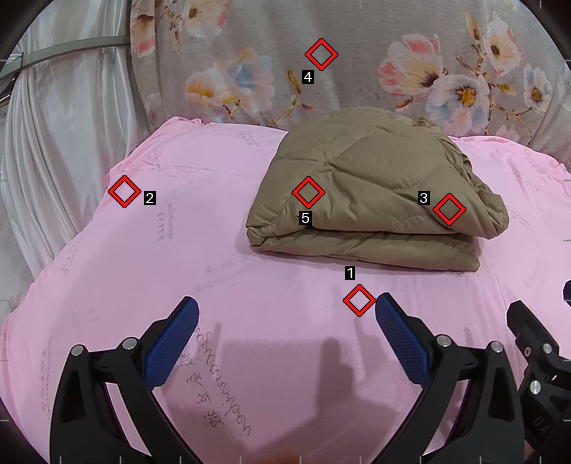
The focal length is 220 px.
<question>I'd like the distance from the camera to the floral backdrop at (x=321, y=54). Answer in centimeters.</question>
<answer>38.5 cm.</answer>
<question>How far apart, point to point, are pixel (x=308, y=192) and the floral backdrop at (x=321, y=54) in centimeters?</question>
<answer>43.9 cm.</answer>
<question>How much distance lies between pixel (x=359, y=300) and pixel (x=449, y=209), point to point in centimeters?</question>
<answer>10.5 cm.</answer>
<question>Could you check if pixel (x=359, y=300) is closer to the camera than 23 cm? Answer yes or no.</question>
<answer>Yes.</answer>
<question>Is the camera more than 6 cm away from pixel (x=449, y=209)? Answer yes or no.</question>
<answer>Yes.</answer>
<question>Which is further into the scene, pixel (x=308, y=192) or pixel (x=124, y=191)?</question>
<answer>Pixel (x=124, y=191).</answer>
